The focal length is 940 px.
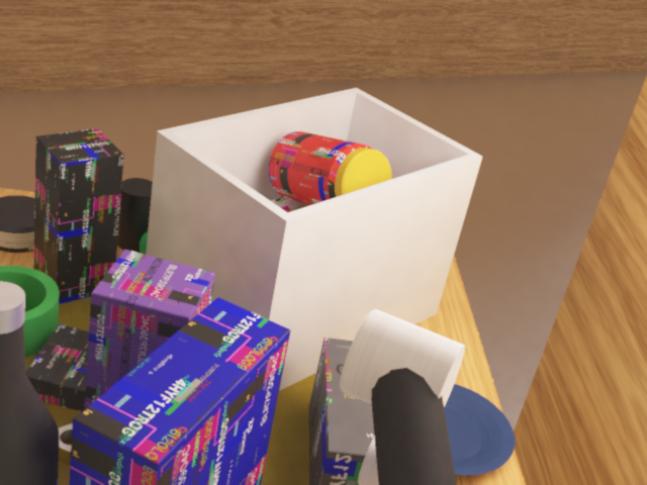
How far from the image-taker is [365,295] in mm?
1022

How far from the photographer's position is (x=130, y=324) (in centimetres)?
75.4

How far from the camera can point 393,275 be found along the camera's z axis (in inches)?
41.13

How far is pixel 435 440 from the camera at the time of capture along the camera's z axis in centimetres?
48.7

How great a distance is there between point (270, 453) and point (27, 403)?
360 mm

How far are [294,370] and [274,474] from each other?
13.5cm

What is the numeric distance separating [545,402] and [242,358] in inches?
33.68

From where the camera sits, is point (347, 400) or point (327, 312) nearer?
point (347, 400)

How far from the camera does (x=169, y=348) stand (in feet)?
2.186

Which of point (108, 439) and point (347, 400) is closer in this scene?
point (108, 439)

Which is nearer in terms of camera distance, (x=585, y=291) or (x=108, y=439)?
(x=108, y=439)

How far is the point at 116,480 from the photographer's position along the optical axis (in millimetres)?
596

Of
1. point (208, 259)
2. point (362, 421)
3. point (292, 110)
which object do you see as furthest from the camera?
point (292, 110)

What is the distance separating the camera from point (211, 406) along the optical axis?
623 millimetres

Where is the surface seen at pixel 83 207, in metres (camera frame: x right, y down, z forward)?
(-0.256, -0.037, 1.003)

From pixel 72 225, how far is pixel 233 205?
0.679 feet

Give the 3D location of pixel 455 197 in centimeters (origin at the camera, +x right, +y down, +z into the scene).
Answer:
(14.8, -5.1, 105.7)

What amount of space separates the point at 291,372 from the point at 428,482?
21.02 inches

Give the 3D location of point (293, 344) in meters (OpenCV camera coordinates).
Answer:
(-0.031, 0.104, 0.967)

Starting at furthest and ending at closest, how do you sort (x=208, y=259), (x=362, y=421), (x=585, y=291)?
(x=585, y=291), (x=208, y=259), (x=362, y=421)

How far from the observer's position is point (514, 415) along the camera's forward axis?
8.064ft

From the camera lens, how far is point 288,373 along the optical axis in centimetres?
98.9

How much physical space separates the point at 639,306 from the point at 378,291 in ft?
1.145
